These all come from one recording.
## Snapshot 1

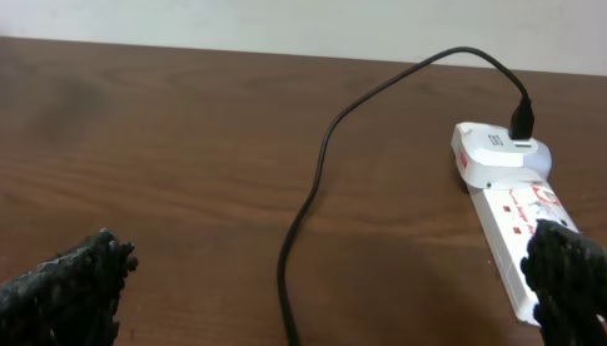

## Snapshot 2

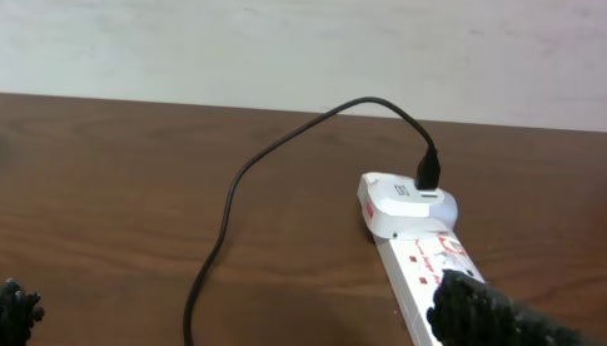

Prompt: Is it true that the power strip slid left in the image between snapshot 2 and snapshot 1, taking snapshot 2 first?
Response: no

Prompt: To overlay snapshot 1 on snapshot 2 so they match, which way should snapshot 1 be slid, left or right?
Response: left

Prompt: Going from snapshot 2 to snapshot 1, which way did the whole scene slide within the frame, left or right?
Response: right

